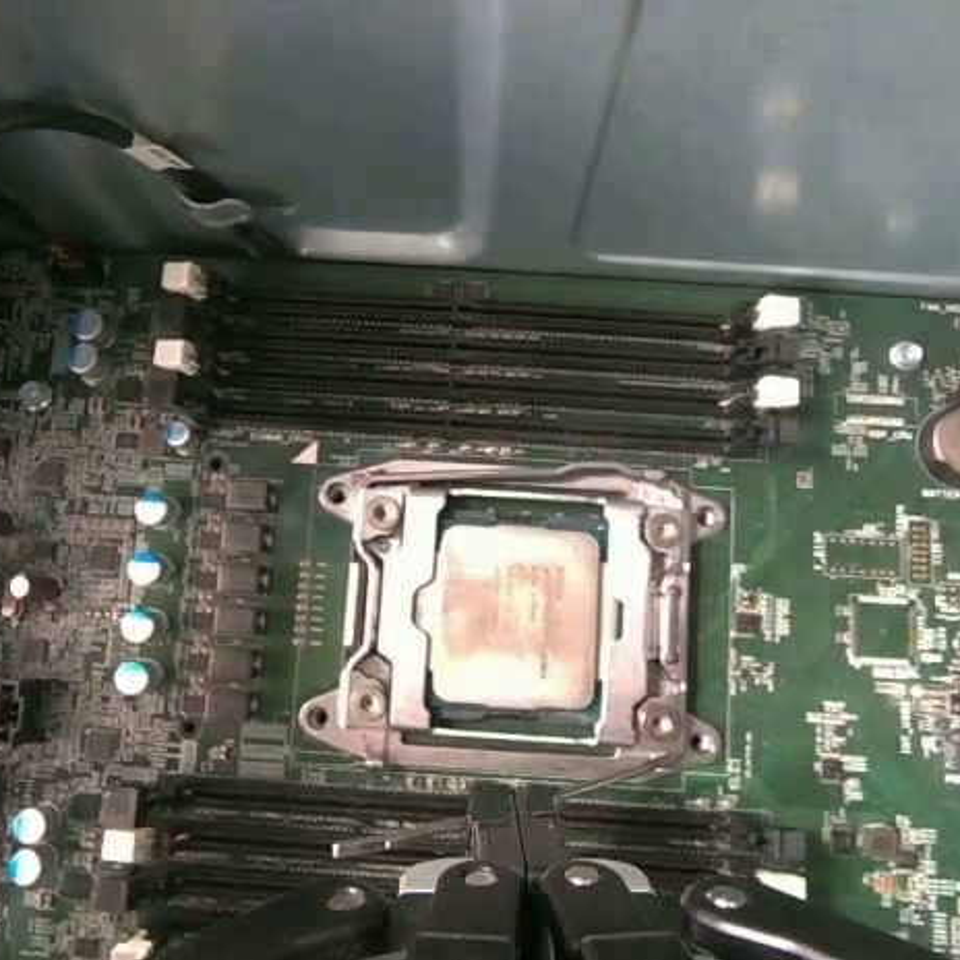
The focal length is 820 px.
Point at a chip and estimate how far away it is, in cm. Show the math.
Location: (510, 621)
Edge pixels: (507, 708), (512, 526)
Span in pixels = sqrt((512 - 507)**2 + (708 - 526)**2) = 182 px
Actual span ~ 4.3 cm
Distance from the camera = focal length * actual span / span in pixels = 820 * 4.3 / 182 = 19.4 cm
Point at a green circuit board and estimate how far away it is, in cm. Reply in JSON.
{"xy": [886, 609], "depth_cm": 20.6}
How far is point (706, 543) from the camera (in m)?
0.21
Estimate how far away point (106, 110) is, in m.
0.17
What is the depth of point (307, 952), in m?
0.09
